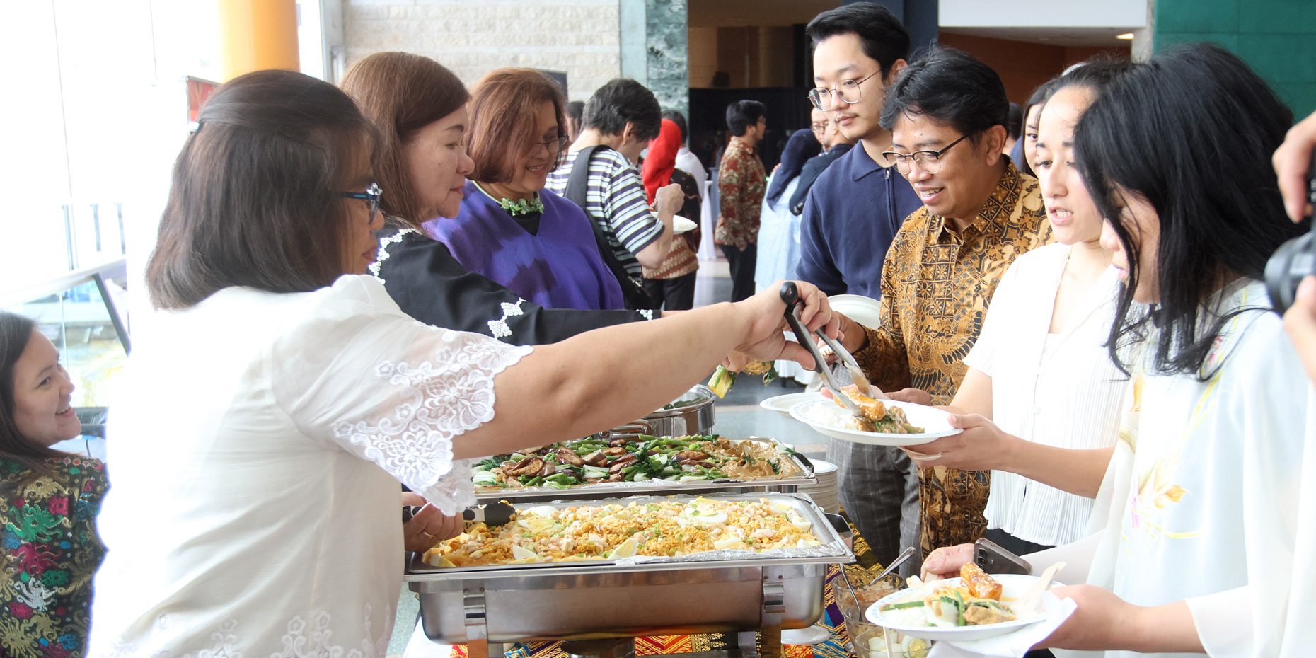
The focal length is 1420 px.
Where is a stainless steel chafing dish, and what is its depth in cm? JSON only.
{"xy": [659, 485], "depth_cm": 239.6}
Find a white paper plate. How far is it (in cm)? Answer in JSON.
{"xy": [961, 632], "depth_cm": 159.2}
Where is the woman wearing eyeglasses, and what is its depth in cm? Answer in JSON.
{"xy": [520, 200], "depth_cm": 277.8}
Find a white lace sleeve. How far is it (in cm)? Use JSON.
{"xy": [393, 393], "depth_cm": 161.2}
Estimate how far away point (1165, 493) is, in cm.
170.0
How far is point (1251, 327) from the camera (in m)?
1.641
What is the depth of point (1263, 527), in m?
1.582
